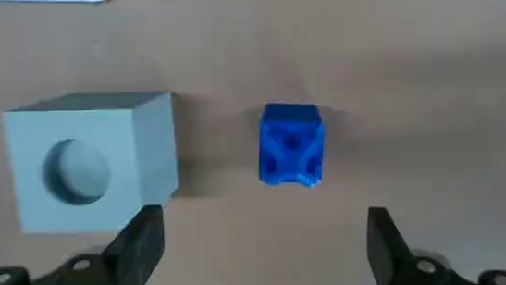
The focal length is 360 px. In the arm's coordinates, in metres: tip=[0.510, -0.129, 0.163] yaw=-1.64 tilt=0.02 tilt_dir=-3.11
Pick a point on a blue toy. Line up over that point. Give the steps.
Blue toy: pixel (290, 143)
Where the gripper would land: (276, 152)
Error right in the image ≈ 0.011 m
Error up in the image ≈ 0.005 m
Image right, in the arm's axes = (cos(yaw), sin(yaw)) = (cos(-1.64), sin(-1.64)) = (-0.069, -0.998)
Image up, in the arm's axes = (-sin(yaw), cos(yaw)) = (0.998, -0.069)
Move = error right * image right + error up * image up = 0.011 * (-0.069, -0.998) + 0.005 * (0.998, -0.069) = (0.004, -0.011) m
New position = tip + move = (0.510, -0.129) + (0.004, -0.011) = (0.514, -0.140) m
Length of the move = sqrt(0.004^2 + (-0.011)^2) = 0.012 m
Already lined up (within 0.02 m)? 0.012 < 0.02, so yes
